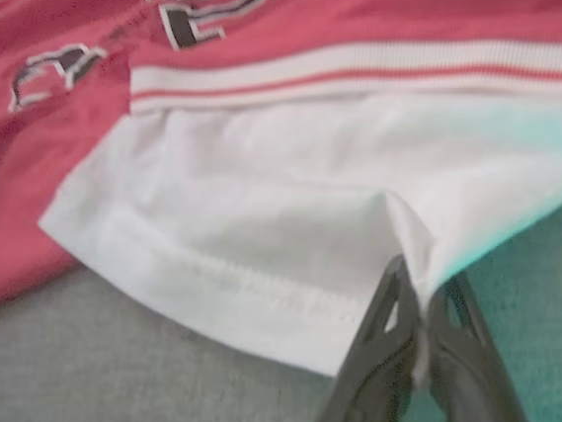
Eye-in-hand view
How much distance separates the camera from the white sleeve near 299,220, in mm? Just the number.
114
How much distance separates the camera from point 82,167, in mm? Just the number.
167
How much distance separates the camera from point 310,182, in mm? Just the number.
123
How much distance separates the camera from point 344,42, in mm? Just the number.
150
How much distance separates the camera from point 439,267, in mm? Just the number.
85
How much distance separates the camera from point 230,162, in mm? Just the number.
142
